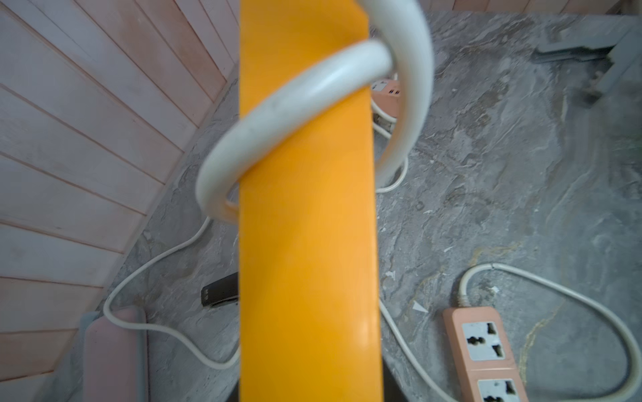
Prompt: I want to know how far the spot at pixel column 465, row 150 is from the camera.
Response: Roughly 34.9 centimetres from the viewpoint.

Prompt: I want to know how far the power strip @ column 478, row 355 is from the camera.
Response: Roughly 23.4 centimetres from the viewpoint.

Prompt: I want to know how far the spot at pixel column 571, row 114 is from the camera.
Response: Roughly 33.8 centimetres from the viewpoint.

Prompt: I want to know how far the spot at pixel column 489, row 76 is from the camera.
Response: Roughly 38.9 centimetres from the viewpoint.

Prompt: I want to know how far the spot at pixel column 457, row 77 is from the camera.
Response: Roughly 40.0 centimetres from the viewpoint.

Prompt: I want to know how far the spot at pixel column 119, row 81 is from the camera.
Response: Roughly 35.7 centimetres from the viewpoint.

